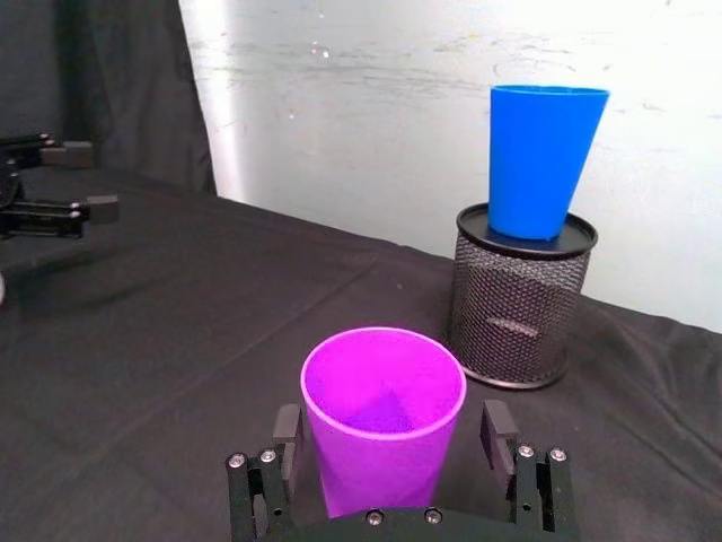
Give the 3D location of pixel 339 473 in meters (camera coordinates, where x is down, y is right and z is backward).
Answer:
(0.071, -0.007, -0.155)

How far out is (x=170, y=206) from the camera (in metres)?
0.59

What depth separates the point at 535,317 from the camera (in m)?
0.26

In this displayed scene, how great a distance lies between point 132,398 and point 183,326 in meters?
0.08

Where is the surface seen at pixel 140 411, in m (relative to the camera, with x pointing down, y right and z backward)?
(0.083, -0.131, -0.262)

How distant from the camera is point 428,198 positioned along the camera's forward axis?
30.68 inches

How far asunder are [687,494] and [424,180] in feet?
2.01

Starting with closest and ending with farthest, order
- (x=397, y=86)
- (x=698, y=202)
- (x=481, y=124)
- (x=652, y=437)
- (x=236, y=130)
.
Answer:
(x=652, y=437)
(x=698, y=202)
(x=481, y=124)
(x=397, y=86)
(x=236, y=130)

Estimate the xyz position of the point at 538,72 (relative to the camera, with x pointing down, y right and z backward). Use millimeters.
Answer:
(-276, 248, -612)

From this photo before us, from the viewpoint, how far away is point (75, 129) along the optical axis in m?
0.75

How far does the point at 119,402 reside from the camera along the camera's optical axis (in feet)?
0.88

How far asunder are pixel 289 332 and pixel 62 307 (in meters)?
0.20

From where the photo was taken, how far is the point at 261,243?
0.49 m

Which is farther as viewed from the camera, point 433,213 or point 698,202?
point 433,213

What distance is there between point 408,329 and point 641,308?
492mm

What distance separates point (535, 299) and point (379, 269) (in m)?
0.20

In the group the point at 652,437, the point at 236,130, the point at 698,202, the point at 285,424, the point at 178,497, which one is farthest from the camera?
the point at 236,130

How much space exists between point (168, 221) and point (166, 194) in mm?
116

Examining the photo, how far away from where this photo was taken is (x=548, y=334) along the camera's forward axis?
0.889 ft

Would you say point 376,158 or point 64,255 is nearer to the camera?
point 64,255

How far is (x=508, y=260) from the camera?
0.823 feet

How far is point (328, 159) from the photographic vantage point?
86.3cm

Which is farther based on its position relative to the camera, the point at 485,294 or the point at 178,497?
the point at 485,294
